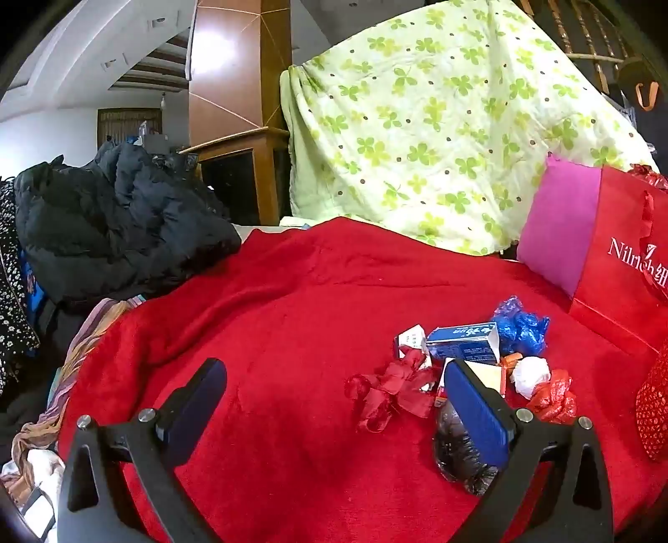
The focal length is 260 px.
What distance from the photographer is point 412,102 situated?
78.9 cm

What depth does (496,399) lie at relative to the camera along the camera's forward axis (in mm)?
70

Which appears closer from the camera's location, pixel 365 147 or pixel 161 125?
pixel 365 147

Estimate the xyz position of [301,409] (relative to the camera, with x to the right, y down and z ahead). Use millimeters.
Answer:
(-39, 150, 284)

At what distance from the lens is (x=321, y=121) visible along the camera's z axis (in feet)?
2.84

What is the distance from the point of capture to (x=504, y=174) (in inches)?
28.36

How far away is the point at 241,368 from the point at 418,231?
2.325 feet

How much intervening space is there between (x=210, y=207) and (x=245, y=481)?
78.0 cm

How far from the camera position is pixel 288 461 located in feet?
0.72

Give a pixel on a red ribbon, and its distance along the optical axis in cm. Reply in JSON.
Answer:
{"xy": [393, 389], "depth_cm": 25.7}

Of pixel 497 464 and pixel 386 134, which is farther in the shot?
pixel 386 134

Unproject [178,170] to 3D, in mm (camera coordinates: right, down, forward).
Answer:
(-568, -425, 745)

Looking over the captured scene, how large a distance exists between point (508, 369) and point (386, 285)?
33.2 centimetres

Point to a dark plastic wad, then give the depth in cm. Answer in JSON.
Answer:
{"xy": [457, 455], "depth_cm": 18.1}

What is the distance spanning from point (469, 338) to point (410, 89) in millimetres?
994

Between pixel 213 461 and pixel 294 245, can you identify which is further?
pixel 294 245

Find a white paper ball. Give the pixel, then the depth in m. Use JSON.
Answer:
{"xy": [530, 374], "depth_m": 0.231}

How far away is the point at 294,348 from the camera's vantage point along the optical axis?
0.39 metres

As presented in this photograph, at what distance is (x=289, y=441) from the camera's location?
0.24 meters

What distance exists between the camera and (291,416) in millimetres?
275

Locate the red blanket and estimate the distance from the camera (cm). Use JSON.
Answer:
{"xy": [272, 313], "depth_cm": 48.4}

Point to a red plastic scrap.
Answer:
[553,397]

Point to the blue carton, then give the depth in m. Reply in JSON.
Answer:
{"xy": [464, 341], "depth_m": 0.283}
